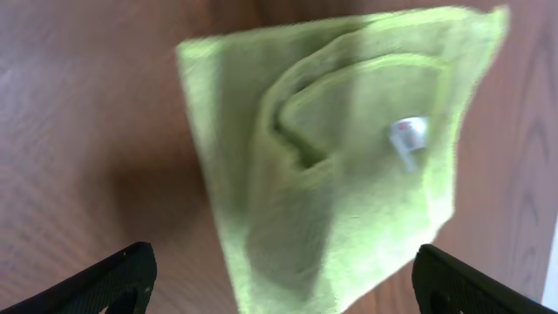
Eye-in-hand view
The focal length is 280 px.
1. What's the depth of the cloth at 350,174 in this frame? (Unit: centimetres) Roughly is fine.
About 14 centimetres.
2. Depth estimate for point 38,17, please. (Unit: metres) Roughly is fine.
Maybe 0.08 metres.
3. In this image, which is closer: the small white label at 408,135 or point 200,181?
Point 200,181 is in front.
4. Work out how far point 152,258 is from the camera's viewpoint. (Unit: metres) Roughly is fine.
Maybe 0.10 metres.
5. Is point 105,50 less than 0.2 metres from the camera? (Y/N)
Y.
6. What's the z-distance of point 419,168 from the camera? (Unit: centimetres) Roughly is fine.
About 17 centimetres.
